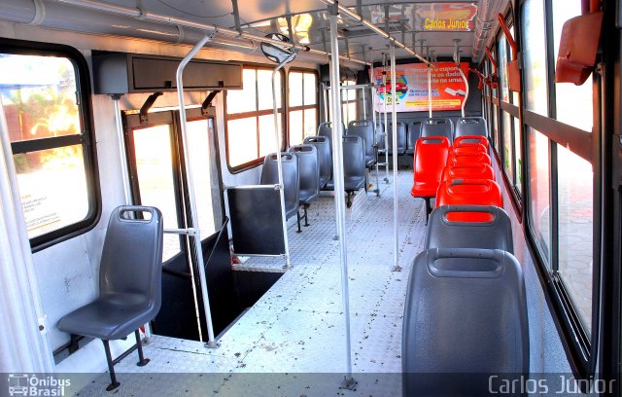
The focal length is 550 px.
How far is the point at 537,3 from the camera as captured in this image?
279cm

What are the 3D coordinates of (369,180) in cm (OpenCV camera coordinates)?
(110, -34, 1034)

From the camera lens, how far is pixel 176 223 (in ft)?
16.8

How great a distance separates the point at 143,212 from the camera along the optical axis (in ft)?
14.7

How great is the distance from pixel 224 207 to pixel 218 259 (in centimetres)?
59

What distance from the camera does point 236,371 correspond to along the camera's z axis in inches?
142

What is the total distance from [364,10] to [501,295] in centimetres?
324

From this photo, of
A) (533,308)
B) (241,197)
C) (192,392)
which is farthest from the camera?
(241,197)

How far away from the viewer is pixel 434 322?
86.9 inches

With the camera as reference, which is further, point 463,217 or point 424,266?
point 463,217

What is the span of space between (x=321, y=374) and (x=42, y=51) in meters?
2.69

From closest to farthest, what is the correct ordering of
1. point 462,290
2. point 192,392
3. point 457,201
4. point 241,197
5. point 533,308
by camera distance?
point 462,290 < point 533,308 < point 192,392 < point 457,201 < point 241,197

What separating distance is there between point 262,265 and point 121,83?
264cm

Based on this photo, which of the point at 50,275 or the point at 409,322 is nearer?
the point at 409,322

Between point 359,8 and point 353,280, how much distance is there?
2.36 m

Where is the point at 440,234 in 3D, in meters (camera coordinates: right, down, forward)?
(0.75, 0.21, 3.19)

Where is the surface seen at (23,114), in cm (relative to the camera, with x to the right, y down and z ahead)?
(-176, -51, 338)

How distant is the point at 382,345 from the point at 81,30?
2910 mm

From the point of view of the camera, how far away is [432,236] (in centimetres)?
320

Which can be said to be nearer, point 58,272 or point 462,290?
point 462,290

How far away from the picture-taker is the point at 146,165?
15.3 ft

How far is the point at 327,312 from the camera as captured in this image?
4.44 m

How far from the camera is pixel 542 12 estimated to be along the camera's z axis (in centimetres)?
246
